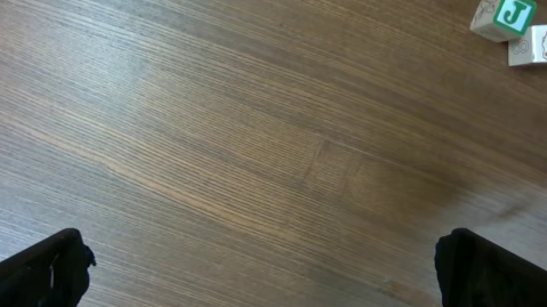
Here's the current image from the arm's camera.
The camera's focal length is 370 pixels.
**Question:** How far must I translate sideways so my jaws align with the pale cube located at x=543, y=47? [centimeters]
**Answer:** Estimate: 22.6 centimeters to the right.

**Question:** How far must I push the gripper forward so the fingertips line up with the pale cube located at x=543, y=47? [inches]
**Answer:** The pale cube located at x=543, y=47 is 8.9 inches ahead.

